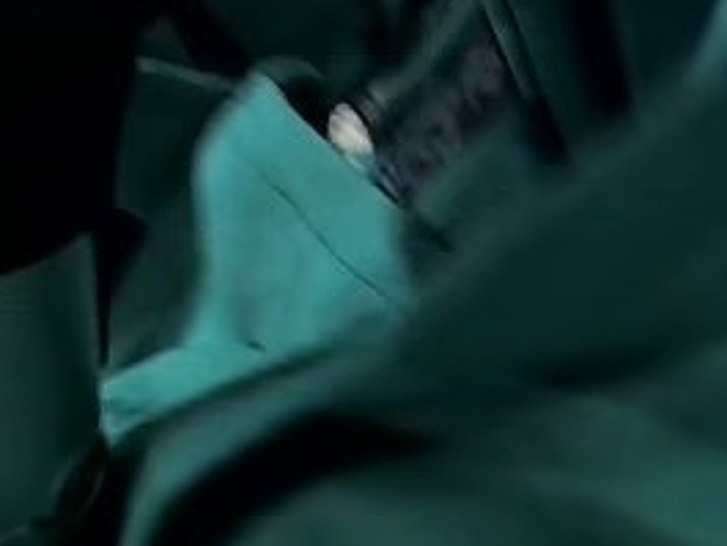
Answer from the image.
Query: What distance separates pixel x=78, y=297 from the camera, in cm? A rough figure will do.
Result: Estimated at 8 cm.
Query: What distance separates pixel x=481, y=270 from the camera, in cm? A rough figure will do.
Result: Approximately 11 cm.
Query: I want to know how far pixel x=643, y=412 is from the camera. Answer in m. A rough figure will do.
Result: Close to 0.11 m.
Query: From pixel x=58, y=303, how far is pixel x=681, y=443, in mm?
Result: ~75 mm
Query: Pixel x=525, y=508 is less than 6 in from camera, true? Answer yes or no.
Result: yes
